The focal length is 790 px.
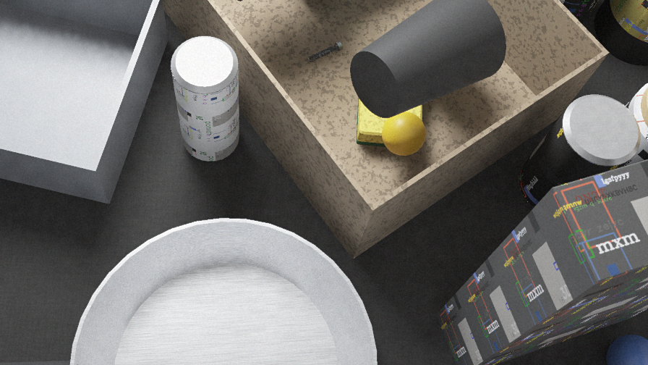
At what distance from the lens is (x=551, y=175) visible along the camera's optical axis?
0.685 metres

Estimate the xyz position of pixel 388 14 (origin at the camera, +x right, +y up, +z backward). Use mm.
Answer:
(66, 174, -814)

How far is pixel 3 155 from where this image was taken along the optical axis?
654mm

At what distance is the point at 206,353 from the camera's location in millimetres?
659

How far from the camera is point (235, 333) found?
0.667 m

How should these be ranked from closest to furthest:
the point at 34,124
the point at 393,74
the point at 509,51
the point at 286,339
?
the point at 393,74
the point at 286,339
the point at 34,124
the point at 509,51

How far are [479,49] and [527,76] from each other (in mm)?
174

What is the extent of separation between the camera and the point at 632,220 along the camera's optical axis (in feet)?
1.403

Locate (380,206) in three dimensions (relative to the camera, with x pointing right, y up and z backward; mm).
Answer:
(43, -18, -601)

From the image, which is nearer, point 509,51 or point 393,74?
point 393,74

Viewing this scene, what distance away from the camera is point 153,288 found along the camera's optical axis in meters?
0.673

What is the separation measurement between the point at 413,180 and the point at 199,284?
21.1 cm

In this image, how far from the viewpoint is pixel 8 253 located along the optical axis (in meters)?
0.681

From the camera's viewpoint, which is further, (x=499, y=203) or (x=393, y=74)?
(x=499, y=203)

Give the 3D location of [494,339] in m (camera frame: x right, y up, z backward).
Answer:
(0.125, -0.115, -0.575)

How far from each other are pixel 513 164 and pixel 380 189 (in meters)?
0.136

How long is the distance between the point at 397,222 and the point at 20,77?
382mm

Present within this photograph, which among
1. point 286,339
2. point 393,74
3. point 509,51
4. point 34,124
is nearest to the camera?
point 393,74

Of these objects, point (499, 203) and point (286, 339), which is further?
point (499, 203)

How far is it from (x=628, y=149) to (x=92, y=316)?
453 millimetres

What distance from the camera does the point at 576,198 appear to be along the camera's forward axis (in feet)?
1.411

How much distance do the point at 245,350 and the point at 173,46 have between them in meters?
0.311

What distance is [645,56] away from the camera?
31.74 inches
